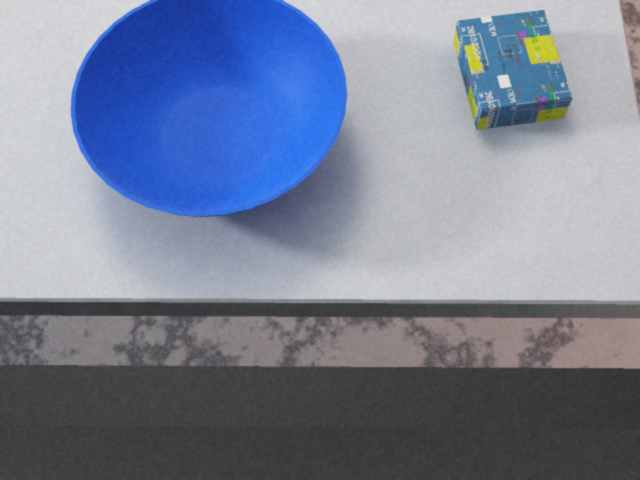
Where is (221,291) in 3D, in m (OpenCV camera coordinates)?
(-0.066, 0.034, 0.600)

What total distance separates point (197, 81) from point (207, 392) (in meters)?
0.417

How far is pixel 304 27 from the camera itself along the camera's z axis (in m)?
0.636

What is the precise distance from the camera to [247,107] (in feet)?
2.160

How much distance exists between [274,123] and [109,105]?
11.7 cm

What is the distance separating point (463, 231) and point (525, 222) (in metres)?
0.044

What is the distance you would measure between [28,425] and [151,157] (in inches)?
14.71

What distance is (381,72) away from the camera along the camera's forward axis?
0.675 meters

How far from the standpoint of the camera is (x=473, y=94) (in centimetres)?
64.5

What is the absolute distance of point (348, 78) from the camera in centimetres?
67.3

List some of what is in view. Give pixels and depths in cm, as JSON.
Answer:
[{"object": "box", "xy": [511, 69], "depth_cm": 64.3}]

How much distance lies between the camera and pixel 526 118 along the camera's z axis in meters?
0.647

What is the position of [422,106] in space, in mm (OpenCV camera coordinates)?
(75, -98, 662)

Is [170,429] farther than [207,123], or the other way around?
[207,123]

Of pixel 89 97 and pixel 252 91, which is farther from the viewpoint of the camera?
pixel 252 91

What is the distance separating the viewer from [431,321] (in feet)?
4.044

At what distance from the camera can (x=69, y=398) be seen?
0.289 metres

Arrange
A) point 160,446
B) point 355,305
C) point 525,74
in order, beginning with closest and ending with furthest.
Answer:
point 160,446, point 355,305, point 525,74
